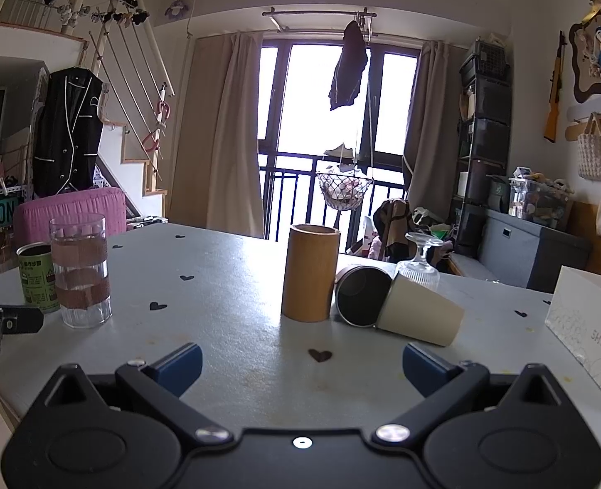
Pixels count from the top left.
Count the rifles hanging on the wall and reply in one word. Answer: One
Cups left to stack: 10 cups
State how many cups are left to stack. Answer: 10 cups
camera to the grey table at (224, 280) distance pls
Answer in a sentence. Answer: As far as I can tell, the grey table at (224, 280) is 0.51 m from the camera.
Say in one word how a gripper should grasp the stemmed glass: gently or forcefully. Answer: Gently
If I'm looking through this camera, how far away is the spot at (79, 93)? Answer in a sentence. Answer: The camera's distance to the spot at (79, 93) comes out to 1.19 m.
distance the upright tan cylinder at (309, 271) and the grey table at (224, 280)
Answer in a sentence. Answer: Between the upright tan cylinder at (309, 271) and the grey table at (224, 280), the distance is 0.19 m.
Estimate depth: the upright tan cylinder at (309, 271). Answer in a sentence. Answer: The upright tan cylinder at (309, 271) sits 0.39 m from the camera.
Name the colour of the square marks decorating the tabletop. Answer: The marks are hearts, and they're black.
